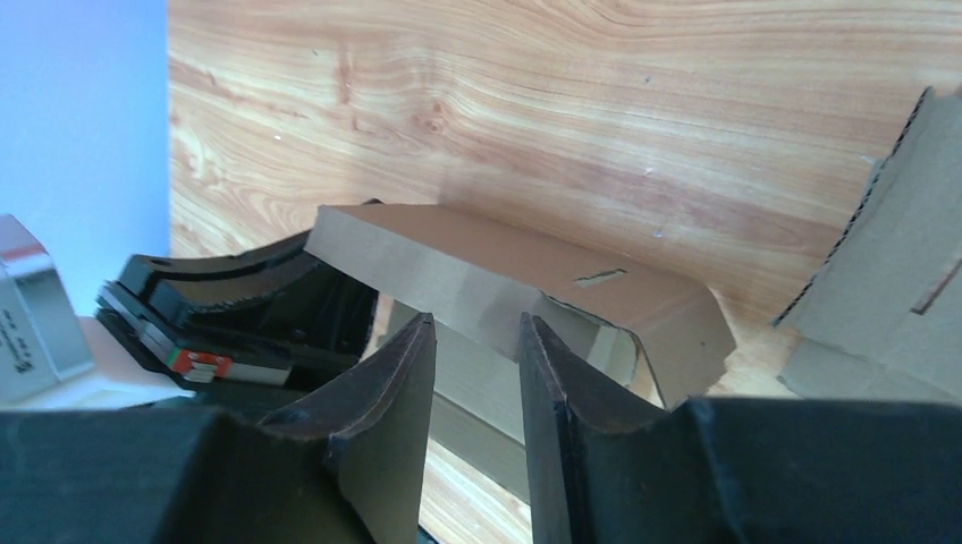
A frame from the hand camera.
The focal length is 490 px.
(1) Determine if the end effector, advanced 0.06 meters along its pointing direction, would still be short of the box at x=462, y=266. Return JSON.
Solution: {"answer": false}
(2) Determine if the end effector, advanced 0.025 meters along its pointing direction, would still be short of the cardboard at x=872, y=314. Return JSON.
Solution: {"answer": false}
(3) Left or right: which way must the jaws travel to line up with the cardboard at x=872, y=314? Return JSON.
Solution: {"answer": "right"}
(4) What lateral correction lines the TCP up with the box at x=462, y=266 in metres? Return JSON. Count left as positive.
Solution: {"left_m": -0.001}
